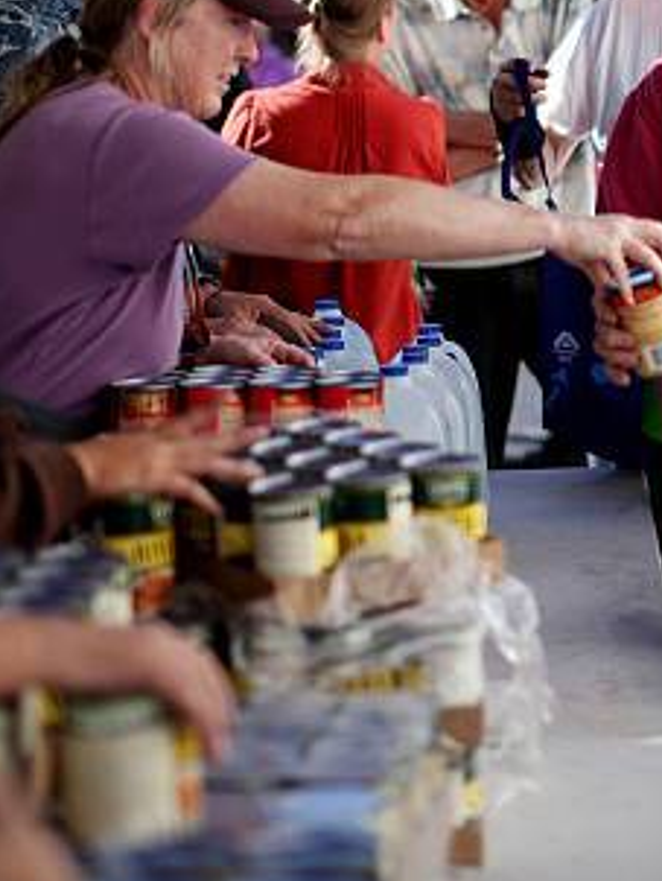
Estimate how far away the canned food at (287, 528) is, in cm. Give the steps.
Edges: (286, 473), (286, 583)
Real size ≈ 11.3 cm
Apparent size = 583 - 473 = 110 px
Focal length ≈ 2710 px
Distance = focal length × real size / apparent size = 2710 × 11.3 / 110 = 278.4 cm
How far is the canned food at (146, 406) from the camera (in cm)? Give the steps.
Edges: (107, 402), (176, 402)
Real size ≈ 8.8 cm
Apparent size = 176 - 107 = 69 px
Distance = focal length × real size / apparent size = 2710 × 8.8 / 69 = 345.6 cm
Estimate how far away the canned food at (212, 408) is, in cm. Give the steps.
Edges: (182, 406), (244, 406)
Real size ≈ 7.9 cm
Apparent size = 244 - 182 = 62 px
Distance = focal length × real size / apparent size = 2710 × 7.9 / 62 = 345.3 cm
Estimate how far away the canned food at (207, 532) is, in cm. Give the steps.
Edges: (213, 480), (213, 582)
Real size ≈ 11.1 cm
Apparent size = 582 - 480 = 102 px
Distance = focal length × real size / apparent size = 2710 × 11.1 / 102 = 294.9 cm
